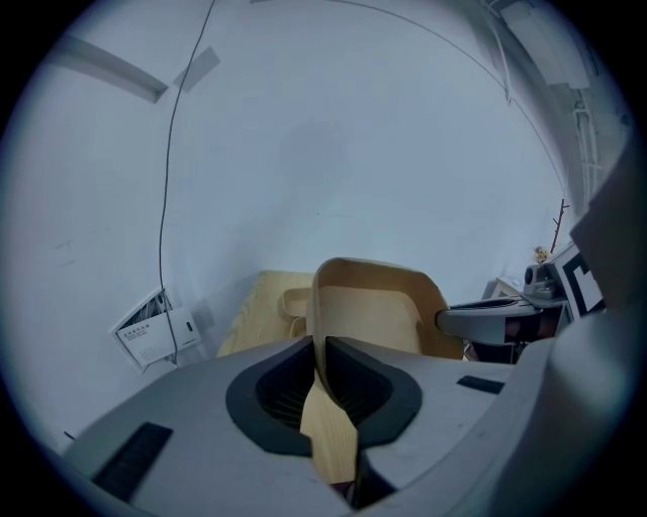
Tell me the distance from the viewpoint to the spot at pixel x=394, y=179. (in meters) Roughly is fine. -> about 0.50m
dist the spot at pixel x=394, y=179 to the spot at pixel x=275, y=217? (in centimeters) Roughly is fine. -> about 47cm
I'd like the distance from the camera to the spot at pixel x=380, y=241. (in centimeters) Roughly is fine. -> about 59cm
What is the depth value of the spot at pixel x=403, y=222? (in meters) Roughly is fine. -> about 0.57m
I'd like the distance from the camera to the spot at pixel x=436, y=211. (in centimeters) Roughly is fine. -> about 56cm
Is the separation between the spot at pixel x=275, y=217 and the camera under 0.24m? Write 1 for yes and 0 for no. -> 0
